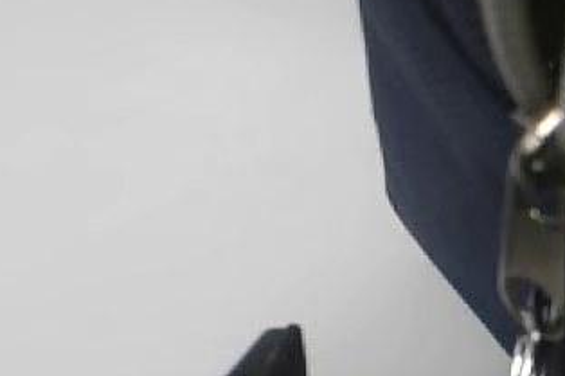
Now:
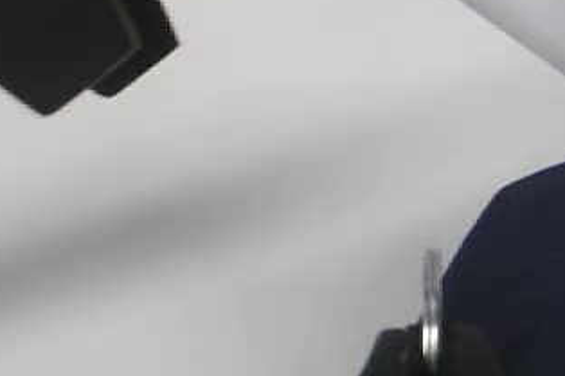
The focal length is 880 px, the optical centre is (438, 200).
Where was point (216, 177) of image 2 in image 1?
out of view
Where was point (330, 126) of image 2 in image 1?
out of view
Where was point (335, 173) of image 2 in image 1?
out of view
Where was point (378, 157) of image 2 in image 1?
out of view
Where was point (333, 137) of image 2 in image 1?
out of view
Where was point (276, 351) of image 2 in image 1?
out of view
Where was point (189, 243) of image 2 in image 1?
out of view
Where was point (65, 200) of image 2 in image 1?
out of view
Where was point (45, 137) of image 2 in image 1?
out of view
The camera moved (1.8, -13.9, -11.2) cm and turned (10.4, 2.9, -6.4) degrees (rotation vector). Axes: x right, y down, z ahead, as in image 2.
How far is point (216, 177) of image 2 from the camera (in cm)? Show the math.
Match in image 1: out of view, so can't triangulate
Depth by eye: about 53.1 cm
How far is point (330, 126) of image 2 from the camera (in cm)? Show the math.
Match in image 1: out of view, so can't triangulate
Depth by eye: about 57.1 cm
